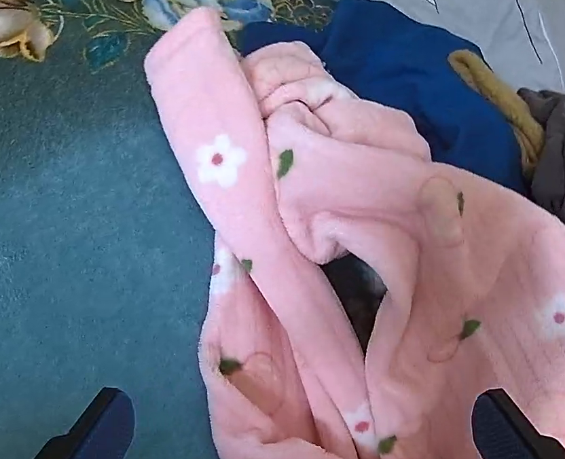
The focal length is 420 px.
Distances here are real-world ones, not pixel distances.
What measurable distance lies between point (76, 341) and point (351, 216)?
6.98 inches

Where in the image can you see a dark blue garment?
[411, 80]

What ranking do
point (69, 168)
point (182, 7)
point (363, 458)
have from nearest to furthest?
point (363, 458) < point (69, 168) < point (182, 7)

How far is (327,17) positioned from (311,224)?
0.380 m

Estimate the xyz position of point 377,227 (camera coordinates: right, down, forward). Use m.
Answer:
(0.055, -0.002, 0.237)

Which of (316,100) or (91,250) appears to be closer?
(91,250)

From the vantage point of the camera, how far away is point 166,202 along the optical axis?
0.925ft

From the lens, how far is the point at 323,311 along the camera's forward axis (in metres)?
0.251

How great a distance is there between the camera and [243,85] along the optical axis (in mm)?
259

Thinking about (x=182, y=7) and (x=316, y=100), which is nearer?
(x=316, y=100)

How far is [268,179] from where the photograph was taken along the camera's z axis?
0.839 ft

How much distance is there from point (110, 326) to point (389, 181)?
0.184 meters

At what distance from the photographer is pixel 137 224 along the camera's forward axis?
264mm

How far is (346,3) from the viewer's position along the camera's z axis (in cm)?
43.9

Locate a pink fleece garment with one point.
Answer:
[371,324]

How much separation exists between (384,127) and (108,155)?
190mm

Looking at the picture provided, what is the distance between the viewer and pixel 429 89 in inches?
14.15

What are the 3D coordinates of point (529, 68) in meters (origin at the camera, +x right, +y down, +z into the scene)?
(0.438, -0.305, 0.619)

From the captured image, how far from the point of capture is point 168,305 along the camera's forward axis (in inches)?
9.95
